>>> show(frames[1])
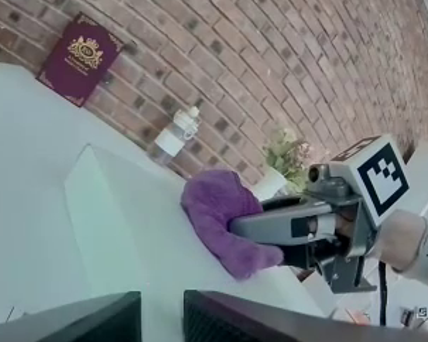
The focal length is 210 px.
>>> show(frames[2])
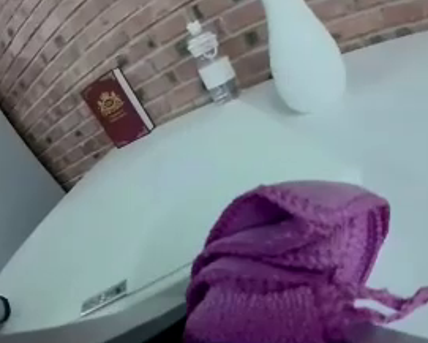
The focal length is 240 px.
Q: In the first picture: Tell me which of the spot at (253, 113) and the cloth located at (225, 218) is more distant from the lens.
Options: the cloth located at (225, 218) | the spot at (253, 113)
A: the spot at (253, 113)
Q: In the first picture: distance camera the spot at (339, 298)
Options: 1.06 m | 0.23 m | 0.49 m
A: 1.06 m
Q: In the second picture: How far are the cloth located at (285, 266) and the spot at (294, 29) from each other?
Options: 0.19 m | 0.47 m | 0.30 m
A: 0.30 m
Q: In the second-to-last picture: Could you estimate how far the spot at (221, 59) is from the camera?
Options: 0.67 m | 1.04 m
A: 0.67 m
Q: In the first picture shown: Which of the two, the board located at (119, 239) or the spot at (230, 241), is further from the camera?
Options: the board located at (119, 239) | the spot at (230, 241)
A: the spot at (230, 241)
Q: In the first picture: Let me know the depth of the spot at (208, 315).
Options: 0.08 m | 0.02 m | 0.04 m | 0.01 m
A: 0.08 m
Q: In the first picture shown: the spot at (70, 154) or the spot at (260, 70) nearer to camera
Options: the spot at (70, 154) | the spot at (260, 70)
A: the spot at (70, 154)
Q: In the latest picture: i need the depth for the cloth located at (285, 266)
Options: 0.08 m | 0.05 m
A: 0.08 m
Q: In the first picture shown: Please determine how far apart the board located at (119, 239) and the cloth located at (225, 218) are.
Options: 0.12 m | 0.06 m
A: 0.12 m
